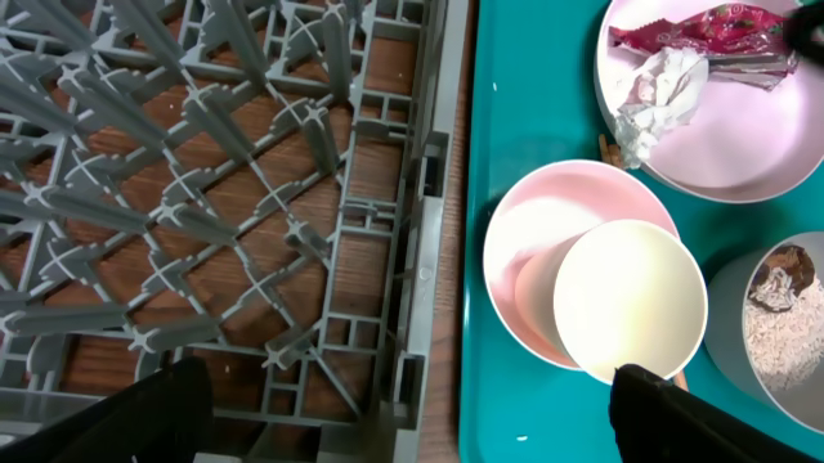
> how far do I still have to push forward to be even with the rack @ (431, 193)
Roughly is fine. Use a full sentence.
The along-axis distance from the fingertips to the rack @ (431, 193) works out to 11 centimetres.
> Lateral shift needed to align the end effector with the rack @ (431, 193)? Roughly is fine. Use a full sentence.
Laterally, the rack @ (431, 193) lies away from the gripper tips by 1 centimetre right.
